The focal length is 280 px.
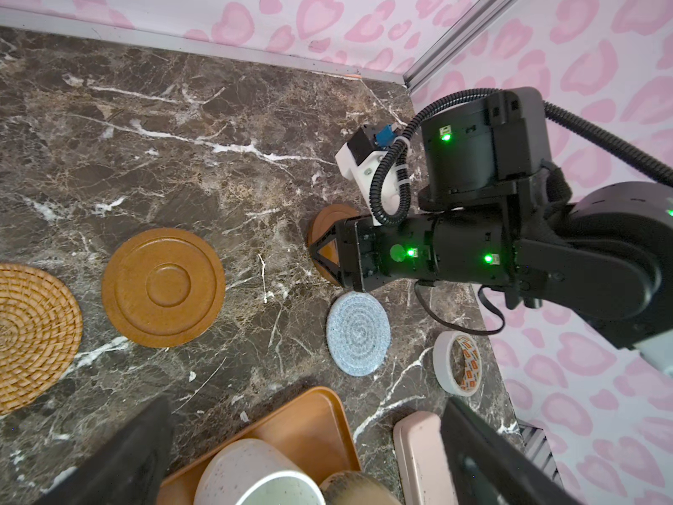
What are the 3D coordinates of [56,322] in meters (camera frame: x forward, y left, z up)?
(0.209, 0.232, -0.055)

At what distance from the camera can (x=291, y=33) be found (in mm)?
419

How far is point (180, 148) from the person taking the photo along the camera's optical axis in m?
0.303

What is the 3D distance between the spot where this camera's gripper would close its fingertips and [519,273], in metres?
0.157

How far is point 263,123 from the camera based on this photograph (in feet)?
1.229

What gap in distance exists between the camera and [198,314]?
271mm

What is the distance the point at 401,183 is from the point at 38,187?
32.5cm

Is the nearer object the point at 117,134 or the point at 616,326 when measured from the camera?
the point at 616,326

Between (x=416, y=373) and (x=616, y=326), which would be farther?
(x=416, y=373)

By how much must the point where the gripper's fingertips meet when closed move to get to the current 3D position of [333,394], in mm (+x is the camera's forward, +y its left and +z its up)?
(242, -6, -105)

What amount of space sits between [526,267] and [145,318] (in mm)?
299

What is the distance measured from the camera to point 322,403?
13.26 inches

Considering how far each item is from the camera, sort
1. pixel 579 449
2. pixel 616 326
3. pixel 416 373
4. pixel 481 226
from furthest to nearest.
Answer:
pixel 579 449
pixel 416 373
pixel 481 226
pixel 616 326

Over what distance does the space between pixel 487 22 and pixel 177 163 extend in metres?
0.570

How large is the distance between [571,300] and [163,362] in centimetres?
31.1

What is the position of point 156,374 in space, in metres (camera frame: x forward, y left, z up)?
(0.248, 0.169, -0.107)

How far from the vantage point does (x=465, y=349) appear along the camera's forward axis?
1.630 ft

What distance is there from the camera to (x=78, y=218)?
235mm

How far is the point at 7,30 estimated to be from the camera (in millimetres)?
230

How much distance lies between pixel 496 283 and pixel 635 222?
3.09 inches

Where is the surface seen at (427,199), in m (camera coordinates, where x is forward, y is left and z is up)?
(0.243, -0.073, 0.041)

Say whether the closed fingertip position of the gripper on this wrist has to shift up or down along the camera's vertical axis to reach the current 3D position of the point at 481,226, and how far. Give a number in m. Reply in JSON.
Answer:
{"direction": "up", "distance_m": 0.068}

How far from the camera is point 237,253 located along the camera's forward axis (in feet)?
1.039

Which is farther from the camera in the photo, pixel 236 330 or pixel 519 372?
pixel 519 372

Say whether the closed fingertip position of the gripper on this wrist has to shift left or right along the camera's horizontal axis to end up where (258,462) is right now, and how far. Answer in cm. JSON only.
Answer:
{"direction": "left", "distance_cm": 5.0}

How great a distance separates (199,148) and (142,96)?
7.6 cm

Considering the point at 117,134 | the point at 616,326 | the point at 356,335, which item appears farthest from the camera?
the point at 356,335
